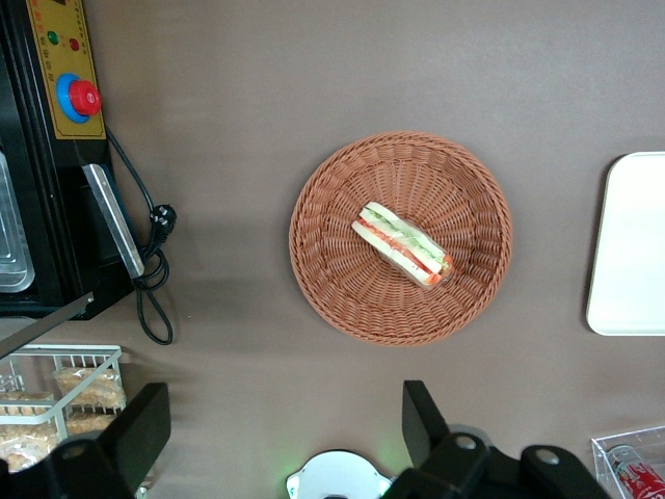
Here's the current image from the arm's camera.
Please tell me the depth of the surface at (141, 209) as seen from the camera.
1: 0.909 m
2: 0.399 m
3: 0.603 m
3
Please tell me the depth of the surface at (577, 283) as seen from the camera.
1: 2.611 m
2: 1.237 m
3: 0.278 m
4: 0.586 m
4
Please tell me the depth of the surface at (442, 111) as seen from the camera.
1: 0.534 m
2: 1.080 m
1
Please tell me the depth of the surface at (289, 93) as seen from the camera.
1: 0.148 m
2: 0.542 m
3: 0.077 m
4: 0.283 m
2
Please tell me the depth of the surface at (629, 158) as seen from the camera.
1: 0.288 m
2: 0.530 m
2
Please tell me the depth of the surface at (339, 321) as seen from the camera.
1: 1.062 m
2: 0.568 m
2
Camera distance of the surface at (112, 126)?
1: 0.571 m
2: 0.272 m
1
